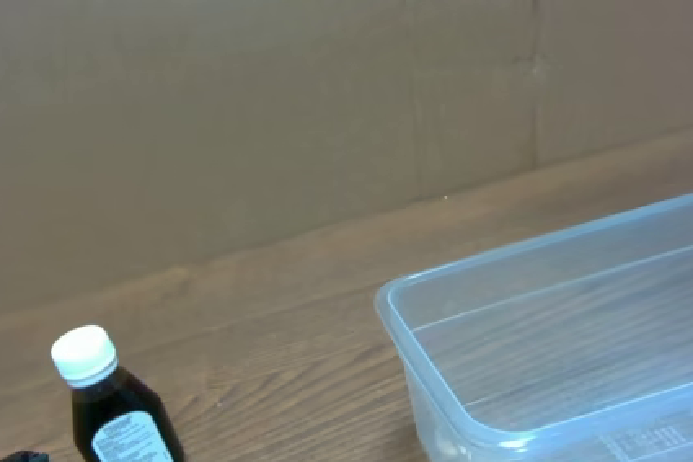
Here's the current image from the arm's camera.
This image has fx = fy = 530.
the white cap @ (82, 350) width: 0.030 metres.
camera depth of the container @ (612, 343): 0.349 metres.
